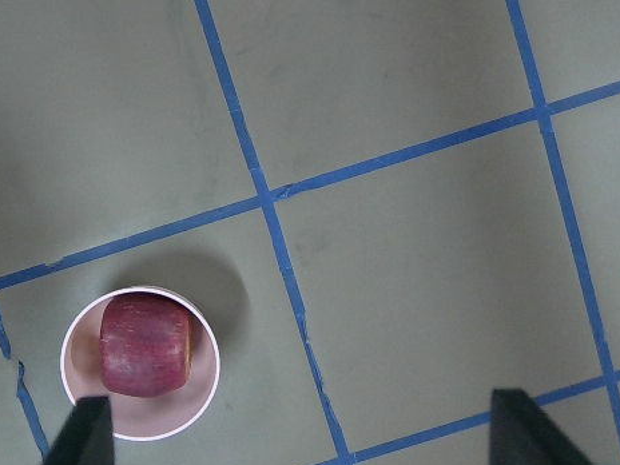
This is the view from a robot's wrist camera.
Tell me whether the pink bowl located at (139, 418) is left or right of the end effector. My answer: left.
how much further forward from the jaw tips to the pink bowl located at (139, 418)
(Unit: cm) About 31.3 centimeters.
Determine the vertical component, in the gripper camera image, of the pink bowl located at (139, 418)'s offset from the gripper's pointing line. (Unit: cm) Approximately 16.1 centimeters down.
